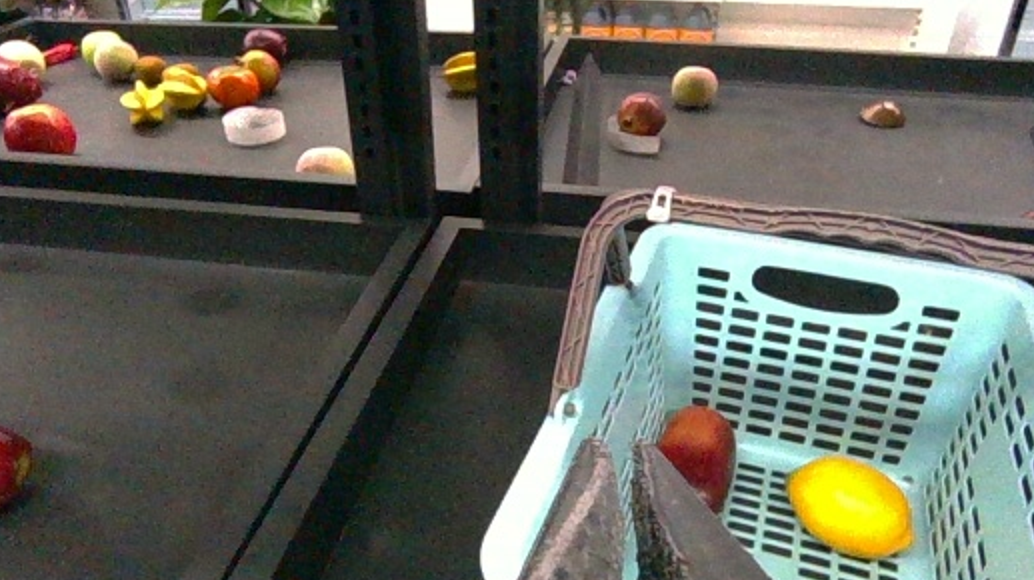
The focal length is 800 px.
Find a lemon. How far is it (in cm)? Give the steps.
Location: (849, 505)
Edges: (820, 539), (885, 474)
Span in the image = √((885 − 820)² + (539 − 474)²) = 92 px
True span ≈ 6.8 cm
Depth = focal length × true span ÷ span in the image = 800 × 6.8 ÷ 92 = 59.1 cm
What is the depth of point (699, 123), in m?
1.38
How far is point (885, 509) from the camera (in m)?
0.57
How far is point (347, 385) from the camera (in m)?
0.68
